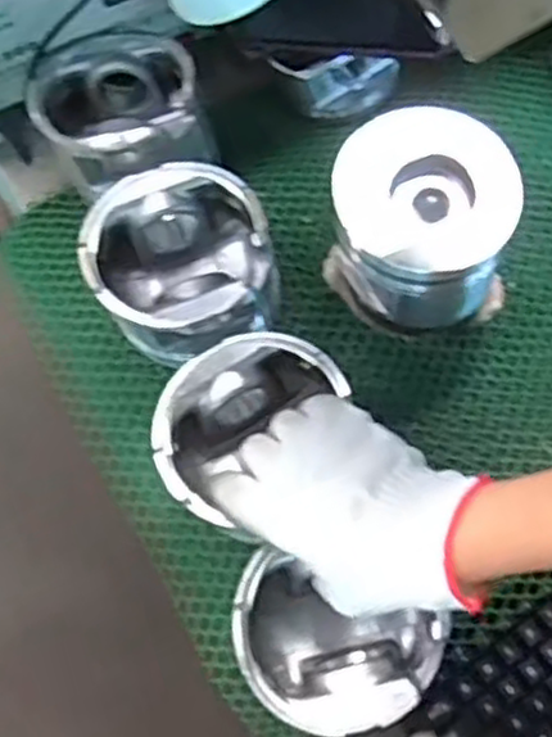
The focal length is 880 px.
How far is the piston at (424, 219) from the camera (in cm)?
58.0
